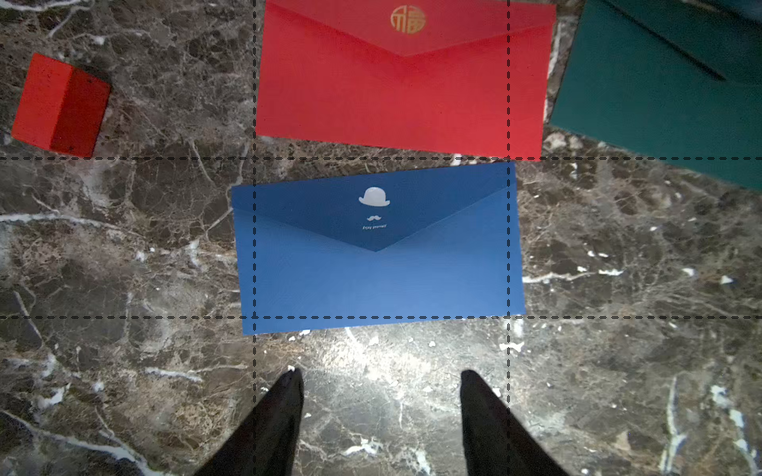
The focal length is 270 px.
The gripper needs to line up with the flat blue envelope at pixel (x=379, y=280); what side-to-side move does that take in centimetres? Right by 0.4 cm.
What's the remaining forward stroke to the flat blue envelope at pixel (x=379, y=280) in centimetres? 10.7 cm.
